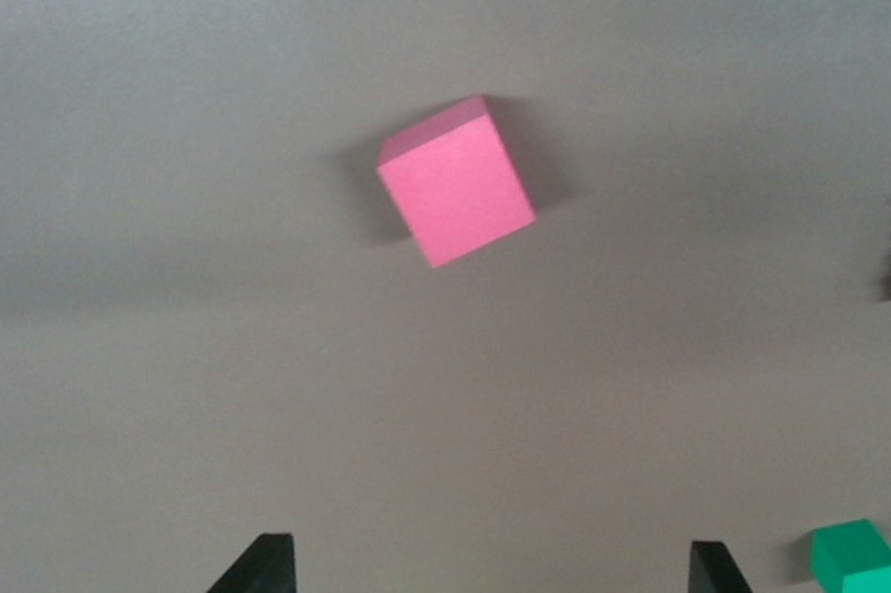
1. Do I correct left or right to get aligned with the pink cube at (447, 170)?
left
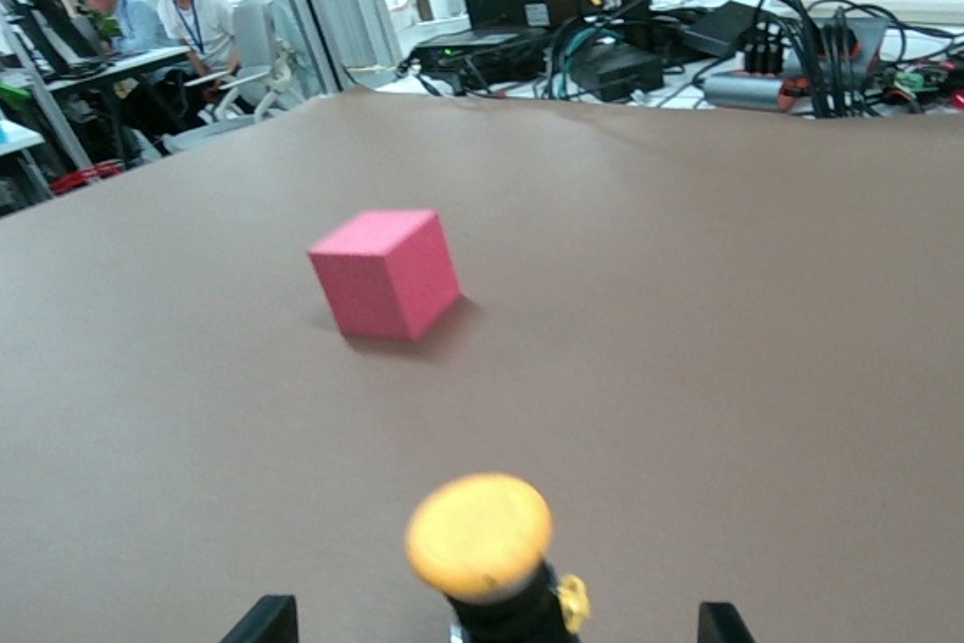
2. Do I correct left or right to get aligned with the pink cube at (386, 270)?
left
